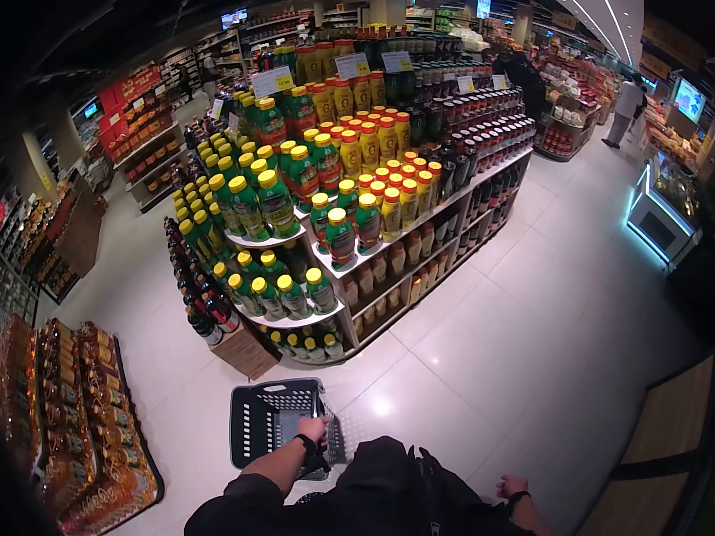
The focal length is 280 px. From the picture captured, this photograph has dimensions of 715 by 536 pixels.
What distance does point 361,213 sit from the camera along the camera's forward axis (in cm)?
87.4

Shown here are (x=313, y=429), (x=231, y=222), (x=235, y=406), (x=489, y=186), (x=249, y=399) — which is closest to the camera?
(x=313, y=429)

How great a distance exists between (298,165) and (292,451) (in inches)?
30.73

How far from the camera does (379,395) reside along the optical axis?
1420 mm

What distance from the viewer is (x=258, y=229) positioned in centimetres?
86.1

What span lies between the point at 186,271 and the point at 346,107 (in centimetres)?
105.3

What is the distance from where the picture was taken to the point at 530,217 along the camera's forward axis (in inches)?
85.39

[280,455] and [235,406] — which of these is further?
[235,406]

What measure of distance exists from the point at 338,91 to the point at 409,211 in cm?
56.0

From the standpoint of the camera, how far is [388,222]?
96.2 centimetres

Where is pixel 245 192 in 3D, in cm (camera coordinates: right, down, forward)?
(-33.6, -22.1, 74.9)

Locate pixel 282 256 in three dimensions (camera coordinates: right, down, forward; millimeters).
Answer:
(-274, -44, 983)

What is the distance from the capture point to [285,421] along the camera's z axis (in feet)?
4.239

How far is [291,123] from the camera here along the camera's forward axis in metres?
0.895

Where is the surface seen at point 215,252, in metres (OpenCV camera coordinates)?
(-0.574, -0.067, 1.002)

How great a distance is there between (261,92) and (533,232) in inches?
89.28

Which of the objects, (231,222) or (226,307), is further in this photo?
(226,307)

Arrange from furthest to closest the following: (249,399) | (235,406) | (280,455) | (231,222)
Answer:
(249,399)
(235,406)
(231,222)
(280,455)

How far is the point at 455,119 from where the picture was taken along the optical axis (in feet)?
3.687

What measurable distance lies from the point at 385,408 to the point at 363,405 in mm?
133

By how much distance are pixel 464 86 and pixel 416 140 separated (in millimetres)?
507

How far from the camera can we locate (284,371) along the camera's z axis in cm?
149.4
